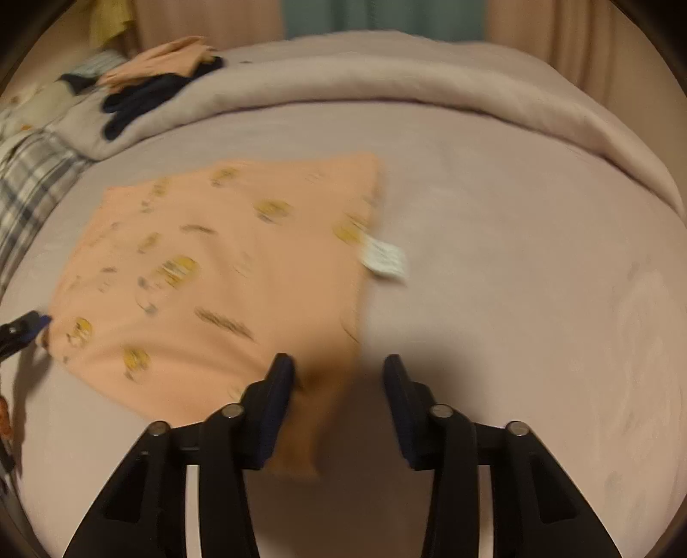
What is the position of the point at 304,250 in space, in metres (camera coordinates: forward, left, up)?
(0.149, 0.021, 0.025)

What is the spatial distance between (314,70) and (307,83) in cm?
2.8

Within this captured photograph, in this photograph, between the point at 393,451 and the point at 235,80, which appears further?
the point at 235,80

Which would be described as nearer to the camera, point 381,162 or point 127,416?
point 127,416

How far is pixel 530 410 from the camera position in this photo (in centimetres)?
9.4

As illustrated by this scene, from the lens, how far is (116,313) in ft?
0.464

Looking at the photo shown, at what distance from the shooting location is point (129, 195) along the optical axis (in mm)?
239

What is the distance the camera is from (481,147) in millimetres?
224

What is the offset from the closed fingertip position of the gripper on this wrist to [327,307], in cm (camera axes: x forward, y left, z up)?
(0.0, 0.8, 3.0)

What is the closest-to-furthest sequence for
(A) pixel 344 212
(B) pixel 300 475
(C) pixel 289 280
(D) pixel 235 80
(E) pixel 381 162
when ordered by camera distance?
(B) pixel 300 475, (C) pixel 289 280, (A) pixel 344 212, (E) pixel 381 162, (D) pixel 235 80

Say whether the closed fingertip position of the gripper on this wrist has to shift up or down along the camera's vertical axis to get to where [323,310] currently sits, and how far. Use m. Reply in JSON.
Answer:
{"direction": "up", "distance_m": 0.029}

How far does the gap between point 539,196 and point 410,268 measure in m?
0.159

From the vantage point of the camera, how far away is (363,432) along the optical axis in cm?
10.0

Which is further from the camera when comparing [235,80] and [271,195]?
[235,80]

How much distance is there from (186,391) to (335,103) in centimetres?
39.3

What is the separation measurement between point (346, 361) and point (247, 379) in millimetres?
46

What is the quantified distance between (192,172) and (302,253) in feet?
0.648

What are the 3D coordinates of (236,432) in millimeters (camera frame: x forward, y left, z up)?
(63, 29, -39)

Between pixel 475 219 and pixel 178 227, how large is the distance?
22.5cm

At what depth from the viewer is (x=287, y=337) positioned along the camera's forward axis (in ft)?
0.401

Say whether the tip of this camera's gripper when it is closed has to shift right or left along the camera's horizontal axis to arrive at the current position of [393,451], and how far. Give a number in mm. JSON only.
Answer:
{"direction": "right", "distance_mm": 20}

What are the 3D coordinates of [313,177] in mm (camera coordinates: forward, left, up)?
(185, 21, 88)

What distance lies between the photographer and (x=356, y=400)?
108mm

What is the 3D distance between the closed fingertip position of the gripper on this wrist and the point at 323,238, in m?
0.074

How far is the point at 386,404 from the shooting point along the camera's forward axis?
10.6cm

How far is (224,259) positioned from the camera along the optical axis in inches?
6.08

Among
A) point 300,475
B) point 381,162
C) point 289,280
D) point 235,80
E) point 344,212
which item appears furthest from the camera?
point 235,80
